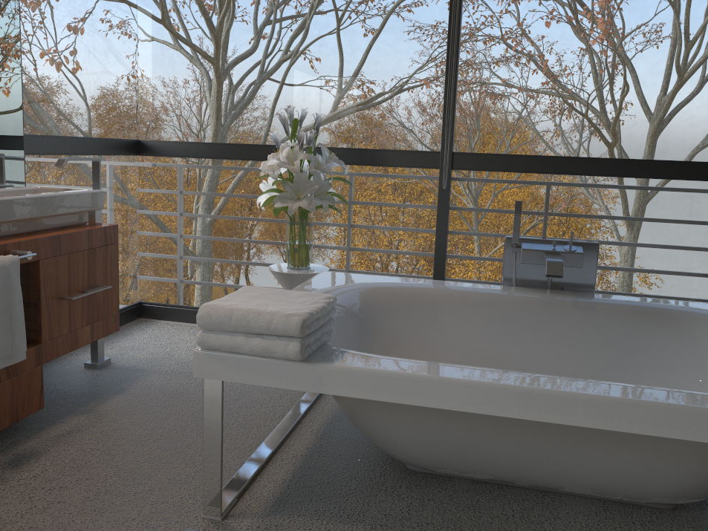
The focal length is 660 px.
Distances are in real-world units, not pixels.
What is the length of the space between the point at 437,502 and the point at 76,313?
1.59 m

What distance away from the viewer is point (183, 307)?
397 cm

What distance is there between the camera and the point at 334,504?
202 cm

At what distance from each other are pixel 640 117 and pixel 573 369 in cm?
289

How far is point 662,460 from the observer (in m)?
1.85

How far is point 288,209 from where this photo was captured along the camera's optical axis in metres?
3.03

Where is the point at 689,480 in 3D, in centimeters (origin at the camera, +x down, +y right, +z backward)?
(61, 95, -189)

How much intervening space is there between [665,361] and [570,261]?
0.54 meters

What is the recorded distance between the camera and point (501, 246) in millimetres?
34720

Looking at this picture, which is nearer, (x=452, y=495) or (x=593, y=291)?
(x=452, y=495)

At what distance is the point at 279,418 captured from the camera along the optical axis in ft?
8.65

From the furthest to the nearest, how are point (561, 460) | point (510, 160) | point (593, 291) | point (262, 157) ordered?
point (262, 157)
point (510, 160)
point (593, 291)
point (561, 460)

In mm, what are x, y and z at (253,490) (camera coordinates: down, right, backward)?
(707, -315, -2080)

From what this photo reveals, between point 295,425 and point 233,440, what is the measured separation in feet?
0.86

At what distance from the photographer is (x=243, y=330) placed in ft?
5.83

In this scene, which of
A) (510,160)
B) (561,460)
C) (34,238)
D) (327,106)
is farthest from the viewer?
(327,106)

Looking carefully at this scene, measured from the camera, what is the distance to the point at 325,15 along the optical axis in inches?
218

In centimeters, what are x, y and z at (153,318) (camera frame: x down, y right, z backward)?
(33, -123, -402)

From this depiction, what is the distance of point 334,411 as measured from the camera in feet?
8.95

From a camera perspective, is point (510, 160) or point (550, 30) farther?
point (550, 30)

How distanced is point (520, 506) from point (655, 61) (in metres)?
3.96

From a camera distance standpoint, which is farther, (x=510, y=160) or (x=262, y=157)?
(x=262, y=157)

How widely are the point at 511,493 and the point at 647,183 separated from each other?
15.1 meters
